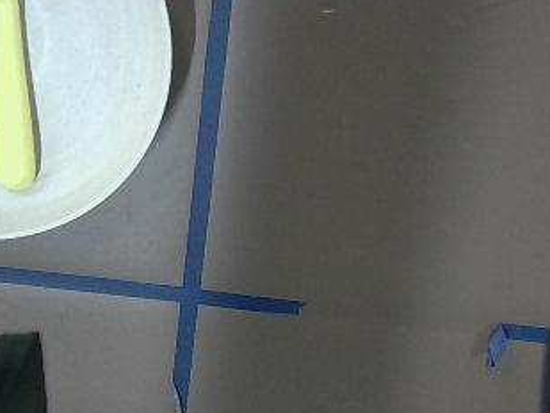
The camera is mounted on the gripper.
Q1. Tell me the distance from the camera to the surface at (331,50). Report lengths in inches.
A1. ~15.7 inches.

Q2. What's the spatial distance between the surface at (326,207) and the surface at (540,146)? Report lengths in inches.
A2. ~4.3 inches.

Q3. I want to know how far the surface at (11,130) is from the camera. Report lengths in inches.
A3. ~15.8 inches.

